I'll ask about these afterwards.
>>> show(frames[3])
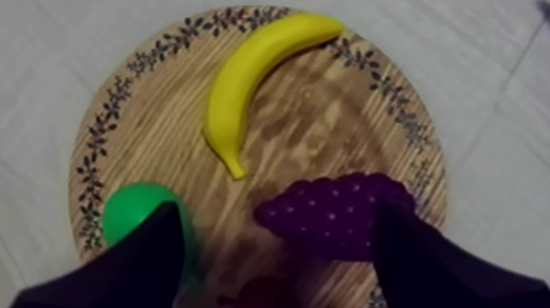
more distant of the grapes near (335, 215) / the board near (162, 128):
board
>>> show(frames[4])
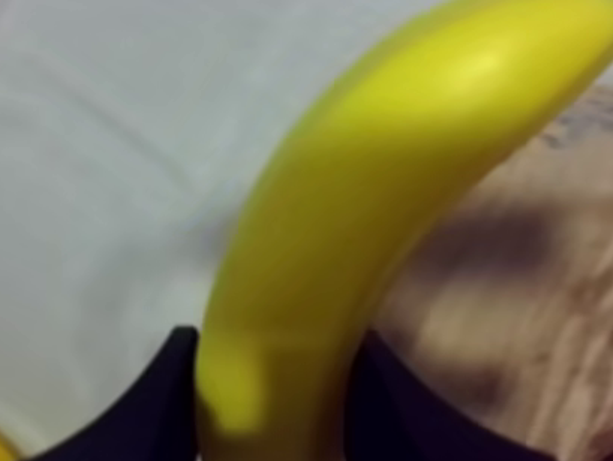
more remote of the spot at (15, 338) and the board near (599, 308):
spot at (15, 338)
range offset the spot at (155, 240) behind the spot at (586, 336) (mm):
62
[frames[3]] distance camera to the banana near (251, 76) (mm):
328
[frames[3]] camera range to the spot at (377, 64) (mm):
354
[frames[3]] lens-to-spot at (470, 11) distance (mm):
371
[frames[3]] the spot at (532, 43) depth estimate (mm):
361
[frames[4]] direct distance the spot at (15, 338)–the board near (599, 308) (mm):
351
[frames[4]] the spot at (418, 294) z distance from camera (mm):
272
